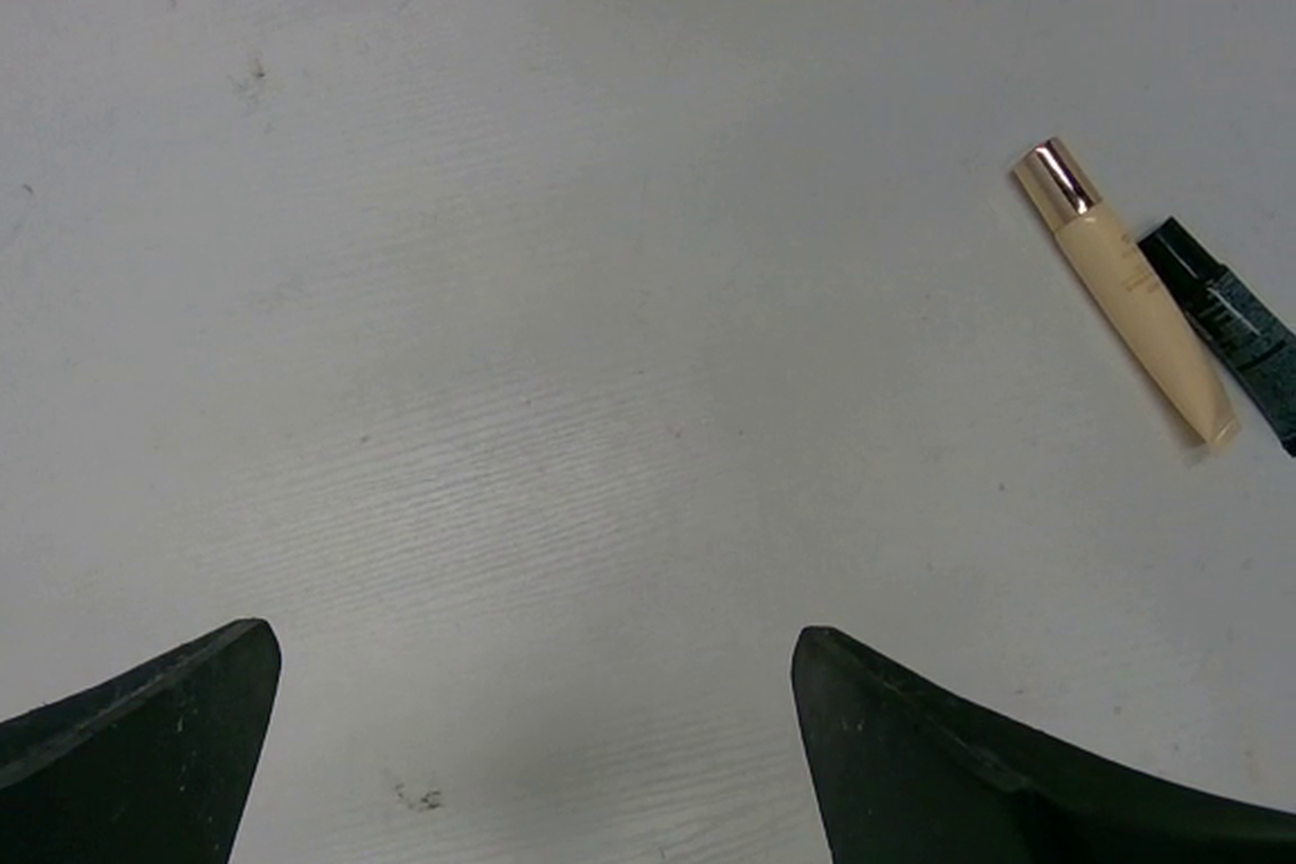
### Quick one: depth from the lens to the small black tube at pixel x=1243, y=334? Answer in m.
0.303

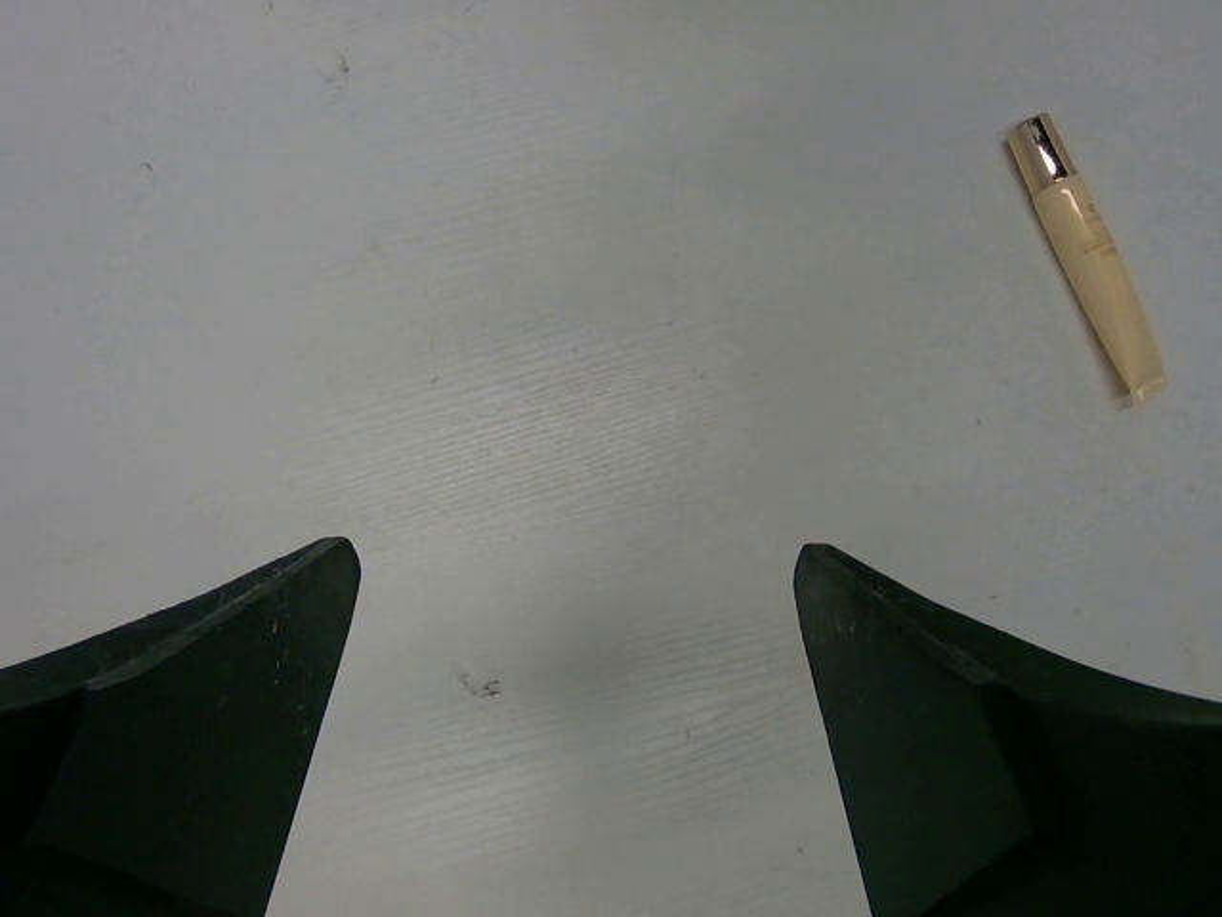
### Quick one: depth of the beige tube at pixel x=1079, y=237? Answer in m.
0.302

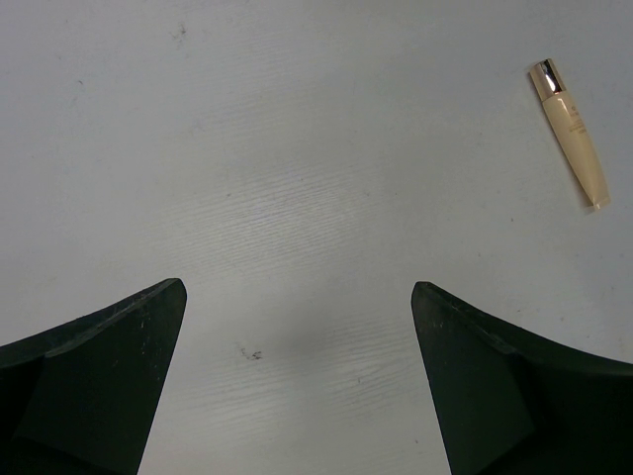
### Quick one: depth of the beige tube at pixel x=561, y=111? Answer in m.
0.299

